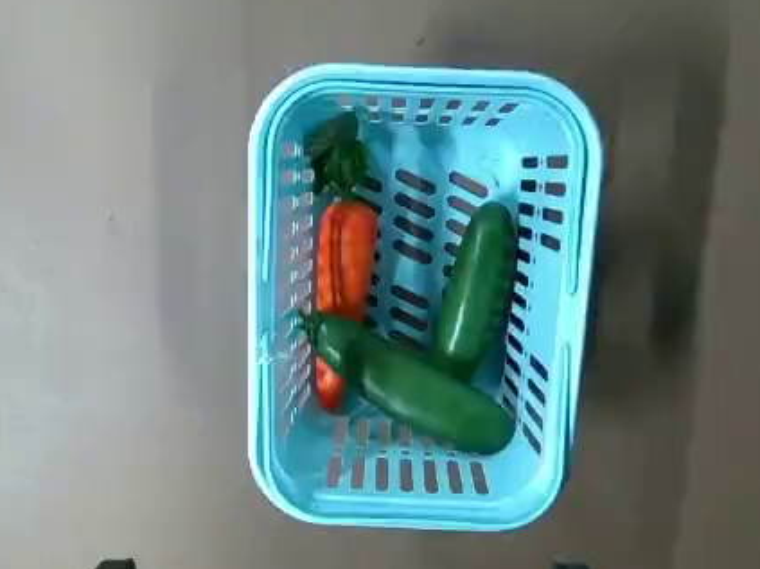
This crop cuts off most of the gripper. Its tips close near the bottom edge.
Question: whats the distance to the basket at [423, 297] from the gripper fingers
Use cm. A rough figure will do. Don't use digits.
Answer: Forty-two centimetres.

